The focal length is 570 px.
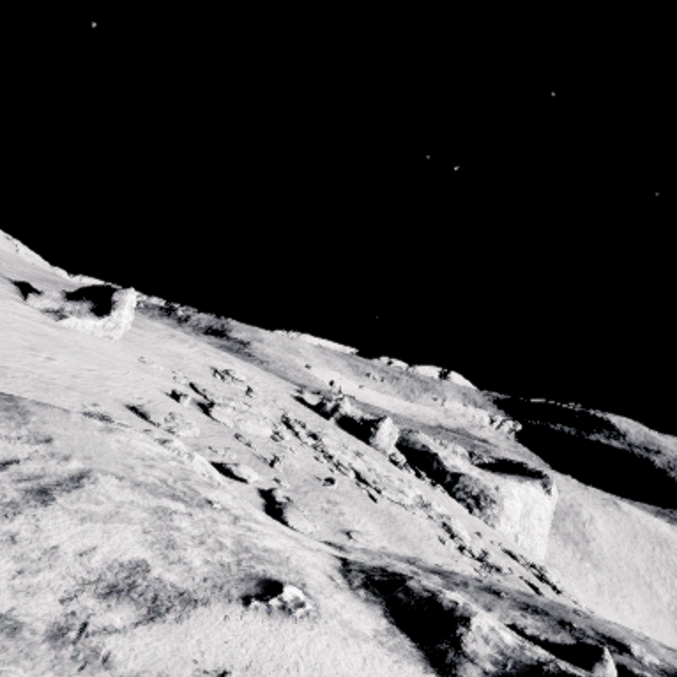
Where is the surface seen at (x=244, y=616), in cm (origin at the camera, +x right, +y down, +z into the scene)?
(-101, 304, 611)

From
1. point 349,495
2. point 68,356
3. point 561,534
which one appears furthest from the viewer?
point 561,534

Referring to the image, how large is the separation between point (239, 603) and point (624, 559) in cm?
7818

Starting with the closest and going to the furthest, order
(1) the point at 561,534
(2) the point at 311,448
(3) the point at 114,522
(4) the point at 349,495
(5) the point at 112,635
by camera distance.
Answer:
(5) the point at 112,635
(3) the point at 114,522
(4) the point at 349,495
(2) the point at 311,448
(1) the point at 561,534

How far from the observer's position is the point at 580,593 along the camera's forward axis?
50743 mm

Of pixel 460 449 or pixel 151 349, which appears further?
pixel 460 449

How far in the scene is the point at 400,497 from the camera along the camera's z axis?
25.3 metres

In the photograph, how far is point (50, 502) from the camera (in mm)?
7046

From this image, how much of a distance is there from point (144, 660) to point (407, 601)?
4.30m

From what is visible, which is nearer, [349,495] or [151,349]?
[349,495]

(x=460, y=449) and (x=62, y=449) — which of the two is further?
(x=460, y=449)

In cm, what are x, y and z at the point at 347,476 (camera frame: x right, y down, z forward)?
(43, 599, 2411)

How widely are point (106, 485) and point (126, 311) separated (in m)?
17.1

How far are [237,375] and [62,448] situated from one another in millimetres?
23430

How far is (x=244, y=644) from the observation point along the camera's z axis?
5.67m

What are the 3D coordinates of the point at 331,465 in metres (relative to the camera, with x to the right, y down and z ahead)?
(-0.26, 5.68, 24.77)

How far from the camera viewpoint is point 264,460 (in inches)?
751

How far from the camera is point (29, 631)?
492 cm

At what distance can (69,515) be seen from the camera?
6920mm

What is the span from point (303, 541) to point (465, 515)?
29.8m

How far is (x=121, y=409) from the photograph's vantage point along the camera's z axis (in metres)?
16.0

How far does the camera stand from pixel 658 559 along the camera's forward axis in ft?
249

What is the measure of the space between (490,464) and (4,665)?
61775 mm
